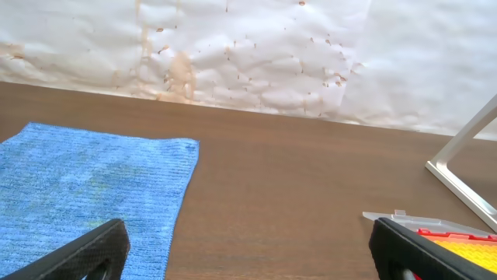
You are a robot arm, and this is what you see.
The cloth near <78, 187> lies roughly 31 cm from the fingertips.
